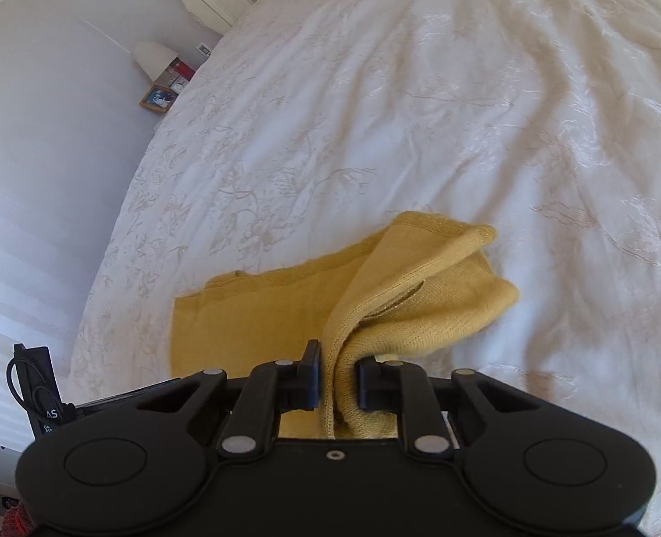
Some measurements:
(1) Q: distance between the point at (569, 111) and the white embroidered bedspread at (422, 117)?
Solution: Around 5.7 inches
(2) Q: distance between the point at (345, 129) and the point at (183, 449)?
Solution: Around 14.2 inches
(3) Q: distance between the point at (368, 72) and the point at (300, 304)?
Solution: Around 12.8 inches
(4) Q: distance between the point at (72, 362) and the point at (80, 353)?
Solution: Around 1.6 inches
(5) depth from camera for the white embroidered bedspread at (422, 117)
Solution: Around 11.2 inches
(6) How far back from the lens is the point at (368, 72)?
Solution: Around 15.2 inches
